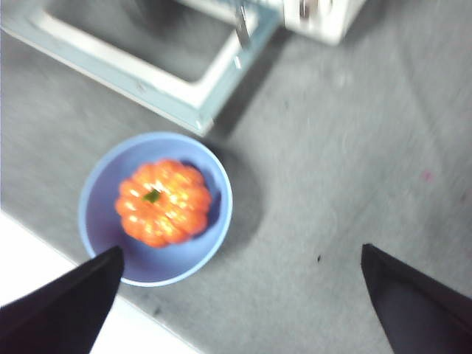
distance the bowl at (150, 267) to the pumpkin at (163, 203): 6 cm
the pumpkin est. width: 8 cm
